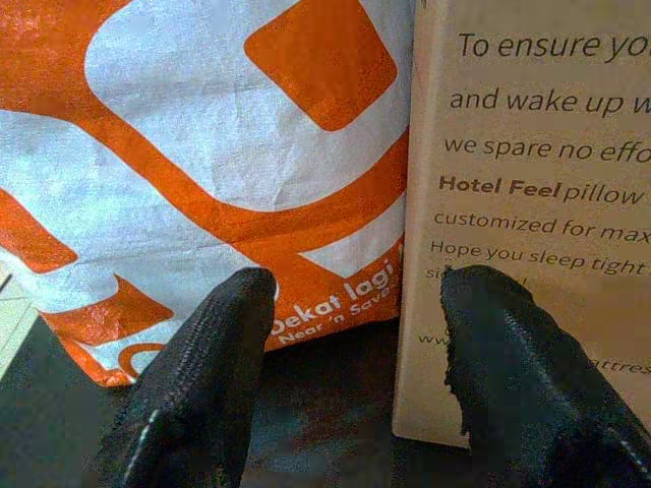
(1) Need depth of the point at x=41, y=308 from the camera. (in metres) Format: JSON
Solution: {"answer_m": 0.286}
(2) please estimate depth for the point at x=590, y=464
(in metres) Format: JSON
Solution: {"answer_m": 0.057}
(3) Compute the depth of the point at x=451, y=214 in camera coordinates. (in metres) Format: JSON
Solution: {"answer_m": 0.147}
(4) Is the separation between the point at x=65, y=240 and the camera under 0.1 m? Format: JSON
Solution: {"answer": false}
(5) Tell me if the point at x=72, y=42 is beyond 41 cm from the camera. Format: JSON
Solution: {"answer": false}
